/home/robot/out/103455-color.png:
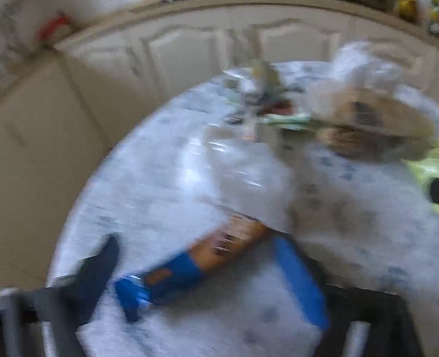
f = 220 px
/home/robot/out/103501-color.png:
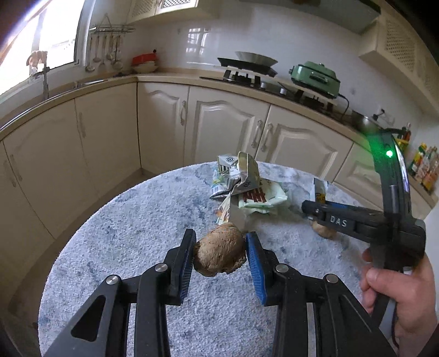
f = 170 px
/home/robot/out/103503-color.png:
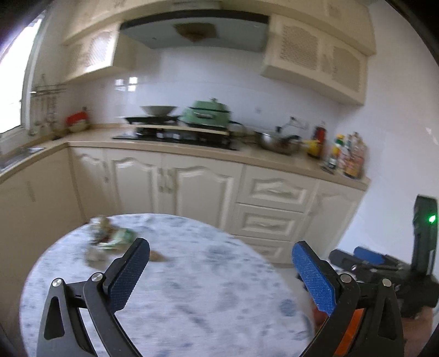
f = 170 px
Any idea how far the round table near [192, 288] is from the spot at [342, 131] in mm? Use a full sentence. The distance separating the round table near [192, 288] and the spot at [342, 131] is roughly 1508 millimetres.
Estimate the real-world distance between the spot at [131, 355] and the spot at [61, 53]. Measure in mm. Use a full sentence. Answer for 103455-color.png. Measured point to point, the spot at [131, 355] and the spot at [61, 53] are 1134 millimetres apart.
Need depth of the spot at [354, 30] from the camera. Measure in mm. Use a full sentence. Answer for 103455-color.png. The depth of the spot at [354, 30] is 517 millimetres.
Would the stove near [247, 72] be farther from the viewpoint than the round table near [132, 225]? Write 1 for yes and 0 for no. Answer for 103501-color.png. 1
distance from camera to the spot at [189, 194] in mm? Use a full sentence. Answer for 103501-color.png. The spot at [189, 194] sits 220 millimetres from the camera.
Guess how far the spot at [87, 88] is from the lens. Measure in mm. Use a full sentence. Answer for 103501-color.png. Relative to the camera, the spot at [87, 88] sits at a depth of 552 millimetres.
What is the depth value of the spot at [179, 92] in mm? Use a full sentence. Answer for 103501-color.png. From the lens, the spot at [179, 92] is about 772 millimetres away.
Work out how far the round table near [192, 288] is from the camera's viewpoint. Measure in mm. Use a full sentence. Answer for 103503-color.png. Looking through the camera, the round table near [192, 288] is about 265 millimetres away.
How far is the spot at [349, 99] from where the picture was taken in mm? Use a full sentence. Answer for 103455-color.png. The spot at [349, 99] lies at roughly 138 millimetres from the camera.
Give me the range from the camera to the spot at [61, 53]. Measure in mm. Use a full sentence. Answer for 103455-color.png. The spot at [61, 53] is at a depth of 710 millimetres.
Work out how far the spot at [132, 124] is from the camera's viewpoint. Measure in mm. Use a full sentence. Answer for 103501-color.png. The spot at [132, 124] is at a depth of 967 millimetres.
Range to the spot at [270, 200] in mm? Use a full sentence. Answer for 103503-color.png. The spot at [270, 200] is at a depth of 908 millimetres.
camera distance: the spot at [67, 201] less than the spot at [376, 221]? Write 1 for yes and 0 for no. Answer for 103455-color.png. 0
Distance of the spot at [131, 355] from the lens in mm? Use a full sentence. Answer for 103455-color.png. Along the camera's viewing axis, the spot at [131, 355] is 91 millimetres out.
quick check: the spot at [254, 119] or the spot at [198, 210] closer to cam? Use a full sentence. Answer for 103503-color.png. Of the two, the spot at [254, 119] and the spot at [198, 210], the one nearest the camera is the spot at [198, 210].
